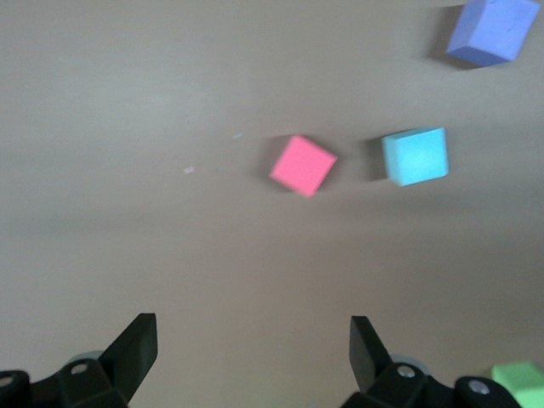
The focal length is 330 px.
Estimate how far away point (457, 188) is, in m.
0.490
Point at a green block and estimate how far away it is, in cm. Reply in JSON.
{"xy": [522, 378], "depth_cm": 54.7}
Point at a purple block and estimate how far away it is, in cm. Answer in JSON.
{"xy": [491, 29], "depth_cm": 37.8}
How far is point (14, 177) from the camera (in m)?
0.500
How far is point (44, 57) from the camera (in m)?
0.454
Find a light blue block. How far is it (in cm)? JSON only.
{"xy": [416, 155], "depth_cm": 42.2}
